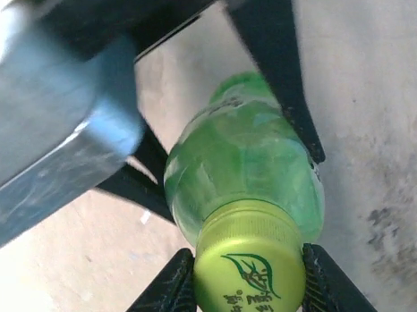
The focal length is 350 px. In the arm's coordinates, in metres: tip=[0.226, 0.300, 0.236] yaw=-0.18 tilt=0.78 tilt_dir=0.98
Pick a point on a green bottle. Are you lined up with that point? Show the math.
Green bottle: pixel (245, 169)
Going straight down, the gripper lands at: (250, 265)
Gap right in the image ≈ 0.003 m
Gap up in the image ≈ 0.029 m
Image right, in the arm's axes = (cos(yaw), sin(yaw)) = (cos(-0.18), sin(-0.18)) = (0.984, -0.179)
Image up, in the arm's axes = (-sin(yaw), cos(yaw)) = (0.179, 0.984)
Move = gap right * image right + gap up * image up = 0.003 * (0.984, -0.179) + 0.029 * (0.179, 0.984) = (0.008, 0.028) m
New position = tip + move = (0.226, 0.300) + (0.008, 0.028) = (0.234, 0.328) m
Length of the move = sqrt(0.008^2 + 0.028^2) = 0.029 m
Lined up (within 0.02 m)? 0.029 >= 0.02, so no
